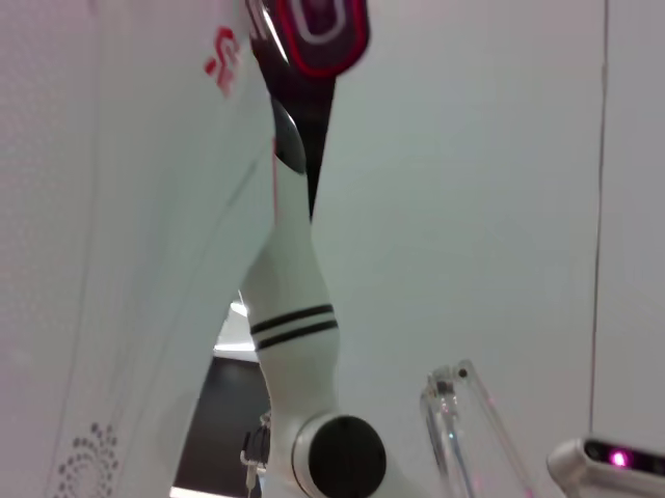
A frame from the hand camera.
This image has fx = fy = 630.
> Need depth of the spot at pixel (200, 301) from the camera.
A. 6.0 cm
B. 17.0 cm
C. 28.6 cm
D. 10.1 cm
C.
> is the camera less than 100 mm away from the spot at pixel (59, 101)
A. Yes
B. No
B.
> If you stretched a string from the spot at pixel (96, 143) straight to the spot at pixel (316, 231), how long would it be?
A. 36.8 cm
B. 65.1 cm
B.
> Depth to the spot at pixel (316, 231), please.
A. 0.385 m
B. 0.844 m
B.
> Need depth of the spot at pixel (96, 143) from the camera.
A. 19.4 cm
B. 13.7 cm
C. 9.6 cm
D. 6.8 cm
A.
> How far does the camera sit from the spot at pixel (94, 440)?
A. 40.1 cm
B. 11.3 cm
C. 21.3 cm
C.
